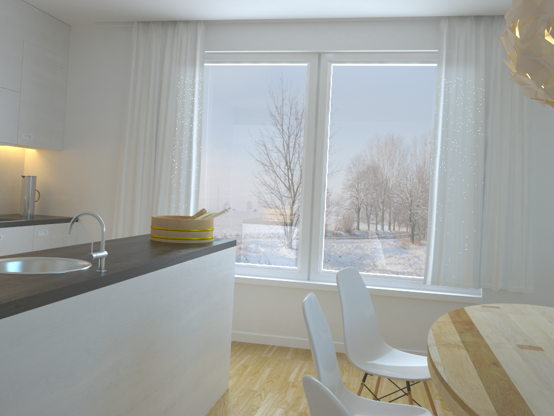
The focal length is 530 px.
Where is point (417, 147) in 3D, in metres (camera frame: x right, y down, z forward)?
(1.15, -0.49, 4.25)

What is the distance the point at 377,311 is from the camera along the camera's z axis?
4.25m

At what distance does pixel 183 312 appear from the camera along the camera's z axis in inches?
102

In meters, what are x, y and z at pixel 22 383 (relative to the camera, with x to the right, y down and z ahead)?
(-0.70, 0.48, 1.48)

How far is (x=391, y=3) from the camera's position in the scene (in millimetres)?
3788

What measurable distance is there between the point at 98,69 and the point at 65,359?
3.65 m

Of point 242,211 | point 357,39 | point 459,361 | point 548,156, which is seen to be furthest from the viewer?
point 242,211

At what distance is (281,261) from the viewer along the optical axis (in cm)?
451

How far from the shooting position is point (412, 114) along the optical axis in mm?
4248

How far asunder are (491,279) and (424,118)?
4.44 ft

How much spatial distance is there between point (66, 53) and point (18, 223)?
5.55 feet

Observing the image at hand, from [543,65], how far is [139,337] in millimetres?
1814

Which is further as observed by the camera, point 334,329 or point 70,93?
point 70,93

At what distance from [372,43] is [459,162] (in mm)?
1198

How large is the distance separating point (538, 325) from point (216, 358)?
5.76 ft

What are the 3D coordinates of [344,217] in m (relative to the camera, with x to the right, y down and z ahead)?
(0.57, 0.08, 4.39)

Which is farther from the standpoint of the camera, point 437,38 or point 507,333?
point 437,38

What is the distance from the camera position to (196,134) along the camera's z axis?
14.8ft

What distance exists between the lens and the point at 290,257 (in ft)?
14.7

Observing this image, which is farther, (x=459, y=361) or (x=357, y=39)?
(x=357, y=39)

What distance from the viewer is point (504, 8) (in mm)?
3770

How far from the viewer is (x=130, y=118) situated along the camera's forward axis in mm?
4617

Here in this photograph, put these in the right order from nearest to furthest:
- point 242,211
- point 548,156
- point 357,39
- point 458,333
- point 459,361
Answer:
point 459,361 → point 458,333 → point 548,156 → point 357,39 → point 242,211
